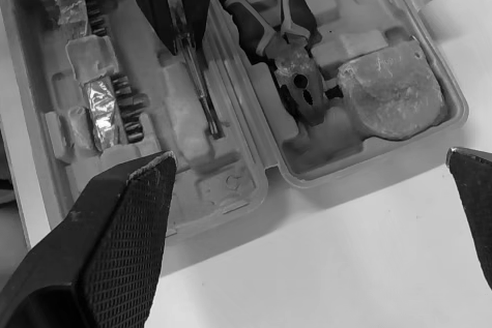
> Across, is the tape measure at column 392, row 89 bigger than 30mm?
Yes
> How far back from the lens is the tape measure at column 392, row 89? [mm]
That's 241mm.
